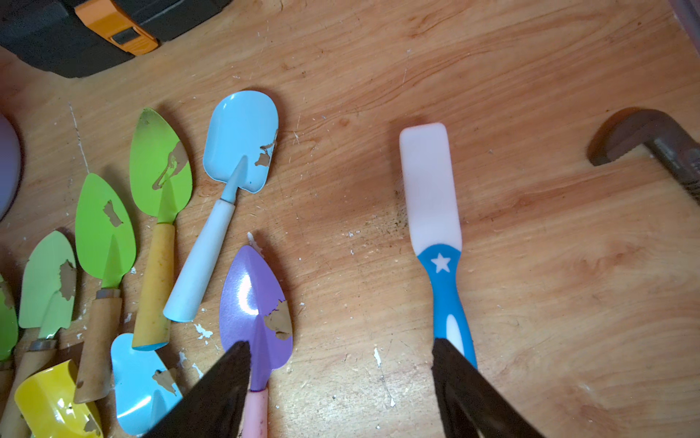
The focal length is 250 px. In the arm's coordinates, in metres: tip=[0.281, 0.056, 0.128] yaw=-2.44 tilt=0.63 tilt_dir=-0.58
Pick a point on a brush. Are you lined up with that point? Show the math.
Brush: pixel (429, 190)
Spot straight below the gripper: (371, 297)
Error right in the image ≈ 0.046 m
Error up in the image ≈ 0.078 m
Image right, in the arm's axes = (cos(yaw), sin(yaw)) = (cos(-2.44), sin(-2.44)) = (-0.764, -0.645)
Image up, in the arm's axes = (-sin(yaw), cos(yaw)) = (0.645, -0.764)
Move = error right × image right + error up × image up = 0.046 × (-0.764, -0.645) + 0.078 × (0.645, -0.764) = (0.015, -0.089) m
Target = tip + move = (0.281, 0.056) + (0.015, -0.089) = (0.296, -0.033) m
Length of the move = √(0.015² + (-0.089)²) = 0.090 m
Lined up (within 0.02 m)? 0.090 ≥ 0.02, so no
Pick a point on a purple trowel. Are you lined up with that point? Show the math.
Purple trowel: pixel (255, 303)
Spot straight below the gripper: (371, 297)
Error right in the image ≈ -0.103 m
Error up in the image ≈ -0.007 m
Image right, in the arm's axes = (cos(yaw), sin(yaw)) = (cos(-2.44), sin(-2.44)) = (-0.764, -0.645)
Image up, in the arm's axes = (-sin(yaw), cos(yaw)) = (0.645, -0.764)
Move = error right × image right + error up × image up = -0.103 × (-0.764, -0.645) + (-0.007) × (0.645, -0.764) = (0.074, 0.072) m
Target = tip + move = (0.281, 0.056) + (0.074, 0.072) = (0.355, 0.128) m
Length of the move = √(0.074² + 0.072²) = 0.103 m
Lined up (within 0.02 m)? 0.103 ≥ 0.02, so no
